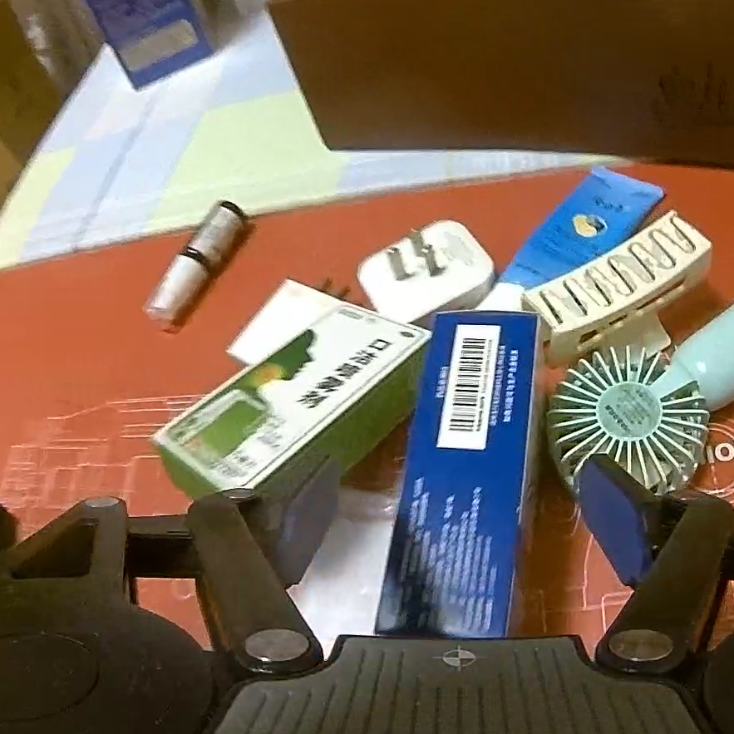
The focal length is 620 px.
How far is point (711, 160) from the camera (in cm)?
33.2
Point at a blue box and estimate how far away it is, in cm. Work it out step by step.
Location: (469, 456)
Edges: (404, 467), (529, 484)
Size in pixels = √((529 − 404)² + (484 − 467)²) = 126 px
Real size ≈ 4.0 cm
Distance = focal length × real size / size in pixels = 620 × 4.0 / 126 = 19.7 cm
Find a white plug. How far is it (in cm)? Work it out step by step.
Location: (426, 266)
Edges: (372, 306), (482, 248)
Size in pixels = √((482 − 372)² + (306 − 248)²) = 124 px
Real size ≈ 5.9 cm
Distance = focal length × real size / size in pixels = 620 × 5.9 / 124 = 29.5 cm
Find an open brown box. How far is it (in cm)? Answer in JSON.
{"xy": [584, 76], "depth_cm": 30.8}
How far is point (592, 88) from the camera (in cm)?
31.4
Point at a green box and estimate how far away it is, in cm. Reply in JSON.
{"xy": [294, 398], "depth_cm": 23.0}
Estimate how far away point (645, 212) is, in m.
0.321
